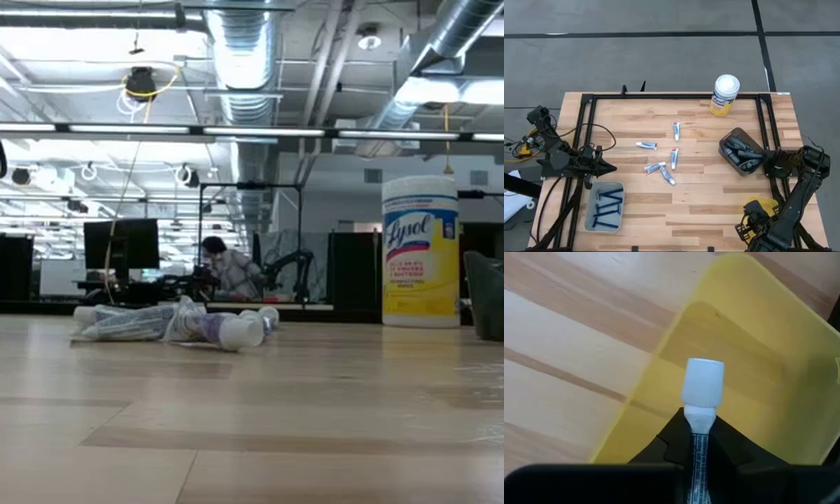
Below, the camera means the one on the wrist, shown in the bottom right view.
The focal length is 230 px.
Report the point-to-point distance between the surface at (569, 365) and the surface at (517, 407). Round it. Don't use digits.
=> five centimetres
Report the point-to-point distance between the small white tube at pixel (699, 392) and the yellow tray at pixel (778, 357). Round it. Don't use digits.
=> fourteen centimetres
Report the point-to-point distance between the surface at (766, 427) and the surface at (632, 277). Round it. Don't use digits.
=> seventeen centimetres
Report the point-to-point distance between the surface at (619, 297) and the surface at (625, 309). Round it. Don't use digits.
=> one centimetre
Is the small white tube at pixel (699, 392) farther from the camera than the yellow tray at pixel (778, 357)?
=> no
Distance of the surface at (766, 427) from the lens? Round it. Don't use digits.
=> twenty centimetres
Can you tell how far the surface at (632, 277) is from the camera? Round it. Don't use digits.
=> sixteen centimetres
